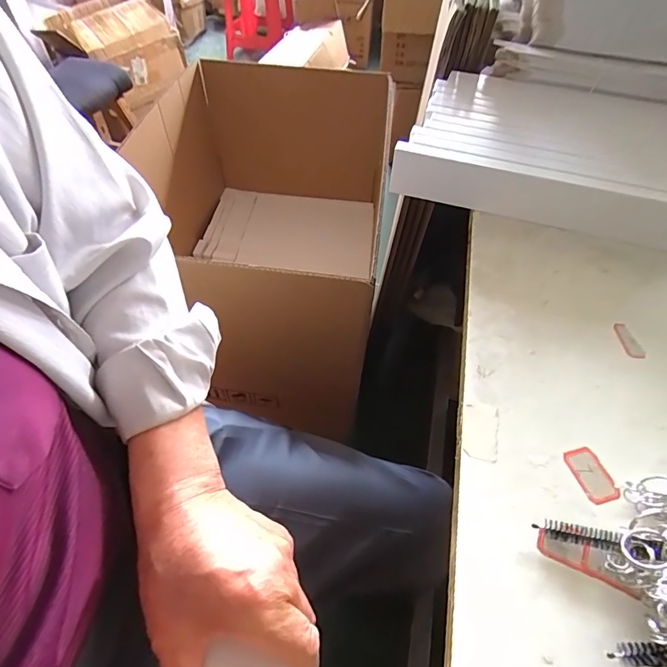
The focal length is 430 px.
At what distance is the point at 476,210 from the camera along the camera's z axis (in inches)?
18.04

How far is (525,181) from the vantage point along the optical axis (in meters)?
0.414

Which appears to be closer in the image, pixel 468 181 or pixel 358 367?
pixel 468 181

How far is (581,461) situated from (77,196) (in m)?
0.375

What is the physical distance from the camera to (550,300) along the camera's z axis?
0.391 meters

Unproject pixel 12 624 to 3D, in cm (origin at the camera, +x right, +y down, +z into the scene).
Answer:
(-15.2, 13.8, 20.3)

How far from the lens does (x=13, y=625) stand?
0.668ft

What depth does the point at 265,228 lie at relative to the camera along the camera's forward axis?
128.7 cm

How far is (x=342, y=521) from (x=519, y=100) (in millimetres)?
557

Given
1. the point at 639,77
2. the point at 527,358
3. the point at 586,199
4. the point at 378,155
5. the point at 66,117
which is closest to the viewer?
the point at 66,117

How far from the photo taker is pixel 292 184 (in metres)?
1.091

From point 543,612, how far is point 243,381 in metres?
0.521

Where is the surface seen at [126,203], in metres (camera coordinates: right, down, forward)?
(-0.152, -0.096, 0.315)

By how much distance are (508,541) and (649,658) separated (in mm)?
78

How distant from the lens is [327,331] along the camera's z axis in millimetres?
583

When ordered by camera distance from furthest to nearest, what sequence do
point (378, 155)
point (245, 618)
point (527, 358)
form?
point (378, 155) → point (527, 358) → point (245, 618)

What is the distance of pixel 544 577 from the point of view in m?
0.251

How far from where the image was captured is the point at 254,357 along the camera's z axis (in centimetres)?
64.2

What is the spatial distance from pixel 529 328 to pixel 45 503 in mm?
361

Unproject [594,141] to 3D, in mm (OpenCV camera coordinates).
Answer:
(334, -246, 549)

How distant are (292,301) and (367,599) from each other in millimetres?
474

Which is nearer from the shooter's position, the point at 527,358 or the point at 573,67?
the point at 527,358

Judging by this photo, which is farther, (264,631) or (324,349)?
(324,349)
